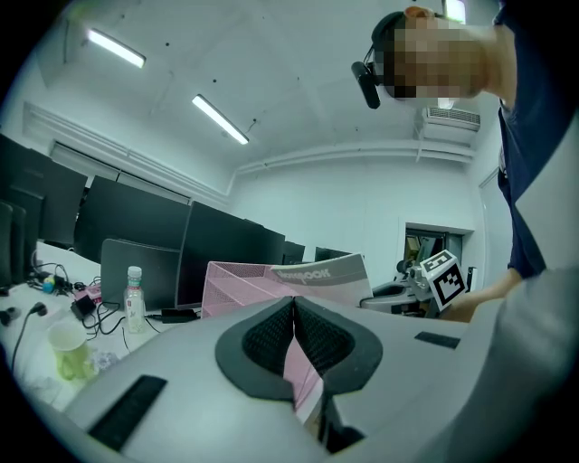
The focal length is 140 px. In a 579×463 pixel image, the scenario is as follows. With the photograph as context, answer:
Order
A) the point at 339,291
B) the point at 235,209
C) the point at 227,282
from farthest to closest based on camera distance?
the point at 235,209
the point at 227,282
the point at 339,291

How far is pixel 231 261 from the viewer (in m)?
0.472

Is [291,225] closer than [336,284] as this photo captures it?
No

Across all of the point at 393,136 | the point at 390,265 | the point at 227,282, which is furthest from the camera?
the point at 393,136

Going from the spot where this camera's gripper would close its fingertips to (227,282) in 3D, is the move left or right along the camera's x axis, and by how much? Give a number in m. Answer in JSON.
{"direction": "left", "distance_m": 0.145}

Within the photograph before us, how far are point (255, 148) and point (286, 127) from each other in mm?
1011

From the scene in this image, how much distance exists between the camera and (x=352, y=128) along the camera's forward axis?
2.059 metres

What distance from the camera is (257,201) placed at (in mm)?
3228

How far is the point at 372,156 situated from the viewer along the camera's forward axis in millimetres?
2133

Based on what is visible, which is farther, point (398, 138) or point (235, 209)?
point (235, 209)

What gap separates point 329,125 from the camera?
2.109 meters

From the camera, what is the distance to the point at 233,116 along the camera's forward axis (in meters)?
2.095

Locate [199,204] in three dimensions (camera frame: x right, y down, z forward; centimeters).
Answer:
(-27.1, -7.7, 36.0)

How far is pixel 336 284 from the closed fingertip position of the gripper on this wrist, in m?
0.166

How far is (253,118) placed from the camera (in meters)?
2.154

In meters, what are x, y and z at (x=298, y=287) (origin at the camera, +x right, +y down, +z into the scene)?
(0.017, 0.127, 0.292)

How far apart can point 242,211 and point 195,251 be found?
3.228 meters

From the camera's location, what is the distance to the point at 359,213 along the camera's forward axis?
6.715 ft

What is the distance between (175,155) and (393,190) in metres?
4.168

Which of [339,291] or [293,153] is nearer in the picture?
[339,291]

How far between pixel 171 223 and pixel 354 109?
279.0 centimetres

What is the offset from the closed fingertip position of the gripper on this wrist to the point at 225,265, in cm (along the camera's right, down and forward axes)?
(-19.3, 4.7, 25.3)

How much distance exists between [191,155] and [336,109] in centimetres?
305.3

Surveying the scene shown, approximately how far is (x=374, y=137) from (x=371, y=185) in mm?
1067

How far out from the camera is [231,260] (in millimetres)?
471

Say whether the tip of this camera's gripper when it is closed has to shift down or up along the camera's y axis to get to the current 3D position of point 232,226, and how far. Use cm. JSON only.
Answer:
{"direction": "up", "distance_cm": 6.8}

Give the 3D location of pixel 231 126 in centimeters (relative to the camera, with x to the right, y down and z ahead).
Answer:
(-96.5, -170.7, 179.7)
